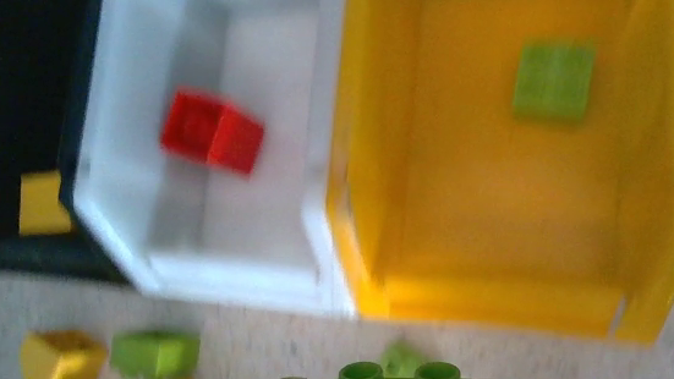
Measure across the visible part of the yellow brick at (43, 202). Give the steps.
Physical size ~ 3.6 cm
Opposite edges: (42, 173), (45, 234)
Apparent size = sqrt((45 - 42)**2 + (234 - 173)**2) = 61 px
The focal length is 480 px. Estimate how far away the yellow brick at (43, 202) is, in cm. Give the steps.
Depth = focal length * physical size / apparent size = 480 * 3.6 / 61 = 28.3 cm
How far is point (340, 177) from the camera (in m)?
0.172
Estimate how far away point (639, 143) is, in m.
0.187
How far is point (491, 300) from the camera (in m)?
0.189
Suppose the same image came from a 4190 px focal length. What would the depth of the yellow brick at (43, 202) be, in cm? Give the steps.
Depth = focal length * physical size / apparent size = 4190 * 3.6 / 61 = 247.3 cm
